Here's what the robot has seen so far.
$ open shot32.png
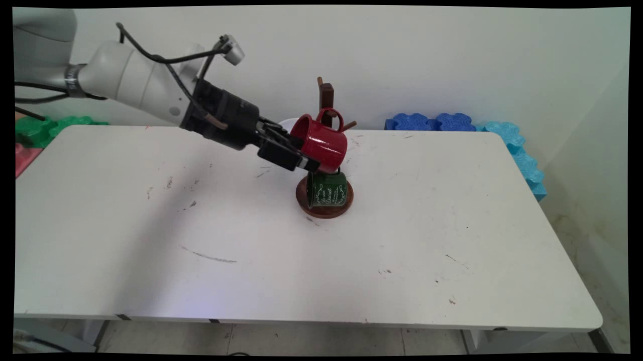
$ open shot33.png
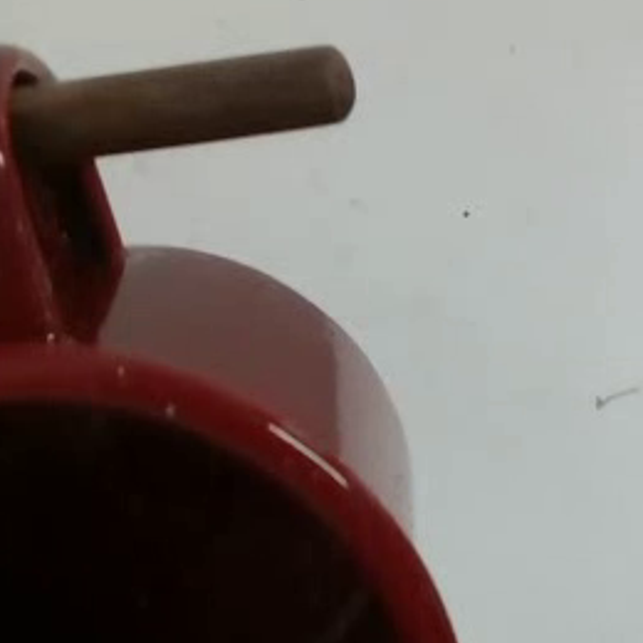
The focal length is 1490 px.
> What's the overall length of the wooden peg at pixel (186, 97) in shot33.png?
4.2 cm.
